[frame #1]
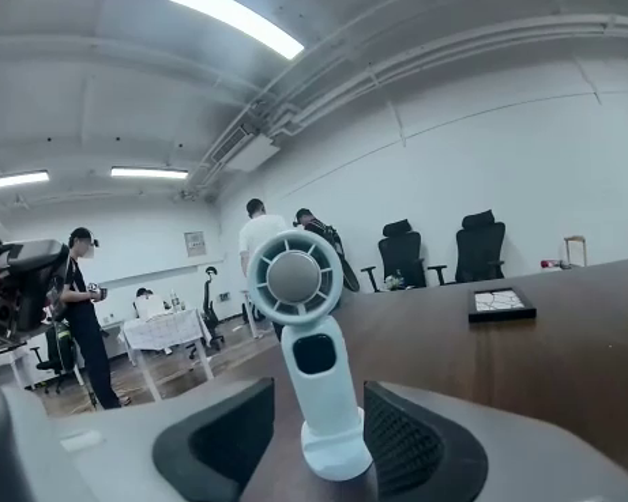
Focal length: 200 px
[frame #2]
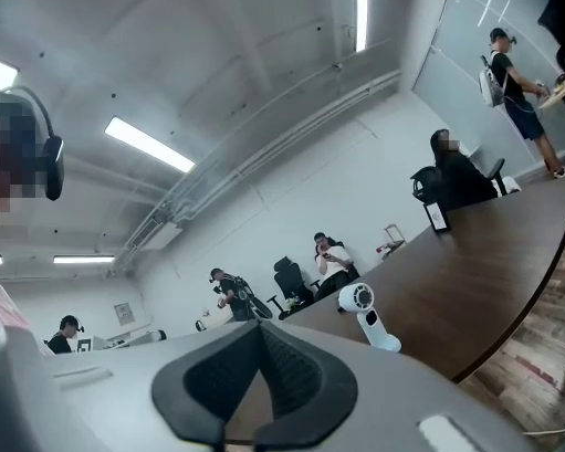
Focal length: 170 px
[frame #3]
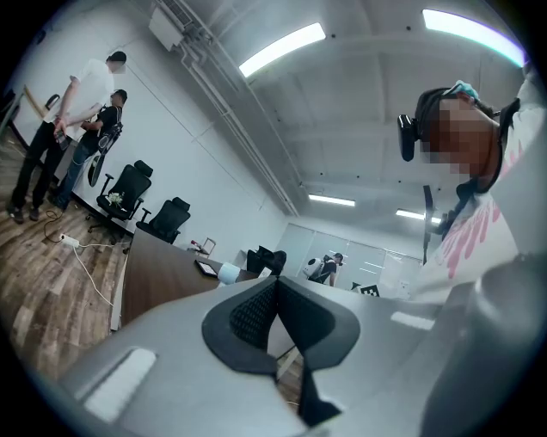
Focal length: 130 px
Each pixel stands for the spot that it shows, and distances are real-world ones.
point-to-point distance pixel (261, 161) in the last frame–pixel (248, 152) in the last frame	0.37 meters
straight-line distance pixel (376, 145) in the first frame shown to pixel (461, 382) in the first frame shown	2.84 meters
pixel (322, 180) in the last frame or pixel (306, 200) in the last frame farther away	pixel (306, 200) in the last frame
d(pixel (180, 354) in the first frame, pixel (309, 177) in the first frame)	3.35 meters
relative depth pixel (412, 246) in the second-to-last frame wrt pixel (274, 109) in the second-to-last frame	-2.16 meters
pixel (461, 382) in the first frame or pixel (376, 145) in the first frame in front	pixel (461, 382) in the first frame
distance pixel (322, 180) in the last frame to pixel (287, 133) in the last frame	1.75 meters
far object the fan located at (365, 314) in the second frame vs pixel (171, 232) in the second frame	pixel (171, 232) in the second frame
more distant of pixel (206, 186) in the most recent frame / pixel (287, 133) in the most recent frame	pixel (287, 133) in the most recent frame
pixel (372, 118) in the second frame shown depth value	2.83 meters
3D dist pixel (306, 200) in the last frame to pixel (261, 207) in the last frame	1.88 meters
